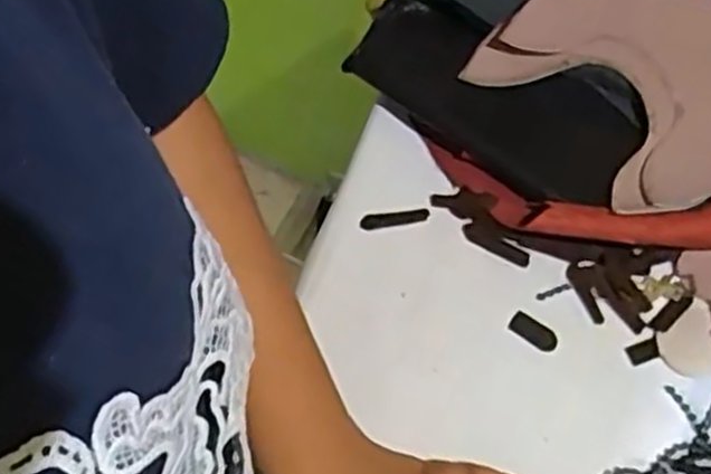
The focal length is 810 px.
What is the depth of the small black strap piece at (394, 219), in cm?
50.6
